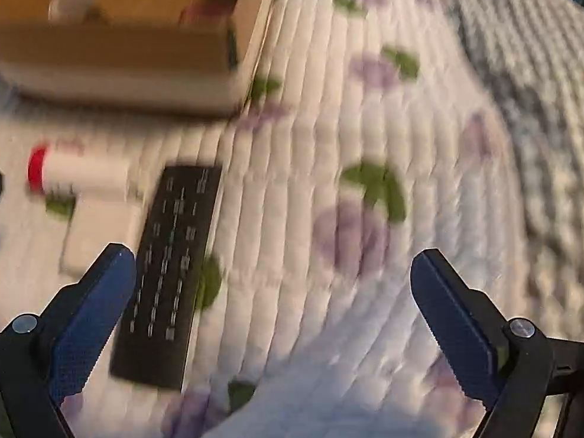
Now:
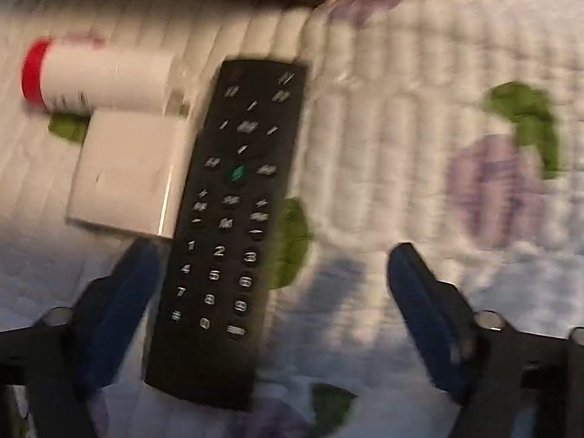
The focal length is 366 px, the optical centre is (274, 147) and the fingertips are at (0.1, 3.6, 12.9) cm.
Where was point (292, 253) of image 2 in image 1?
[209, 288]
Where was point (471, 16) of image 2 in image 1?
[335, 118]
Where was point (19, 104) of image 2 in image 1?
[22, 189]
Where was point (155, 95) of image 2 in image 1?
[119, 188]
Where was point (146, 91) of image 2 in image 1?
[113, 185]
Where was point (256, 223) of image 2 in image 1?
[183, 268]
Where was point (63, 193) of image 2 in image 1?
[57, 252]
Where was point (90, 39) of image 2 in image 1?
[74, 146]
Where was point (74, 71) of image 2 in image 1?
[65, 170]
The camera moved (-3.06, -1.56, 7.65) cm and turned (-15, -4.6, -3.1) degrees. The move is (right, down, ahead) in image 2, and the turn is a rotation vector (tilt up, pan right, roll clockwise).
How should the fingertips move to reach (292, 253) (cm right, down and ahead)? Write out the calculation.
In image 1: (209, 288)
Lens distortion: too large to triangulate
Depth by eye ~ 13.8 cm
Right of the camera = (x - centre x) * depth / focal length = (292 - 274) * 13.8 / 366 = 0.7 cm
Down from the camera = (y - centre y) * depth / focal length = (253 - 147) * 13.8 / 366 = 4.0 cm
From the fingertips = (right, down, depth) - fingertips = (0.7, 4.0, 13.8) - (0.1, 3.6, 12.9) = (0.6, 0.4, 0.9) cm
Between the fingers? maybe
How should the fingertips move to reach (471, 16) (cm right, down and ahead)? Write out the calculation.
In image 1: (335, 118)
Lens distortion: too large to triangulate
Depth by eye ~ 14.1 cm
Right of the camera ~ 9.0 cm
Down from the camera ~ -5.9 cm
From the fingertips = (right, down, depth) - fingertips = (9.0, -5.9, 14.1) - (0.1, 3.6, 12.9) = (8.9, -9.5, 1.2) cm
Between the fingers? no
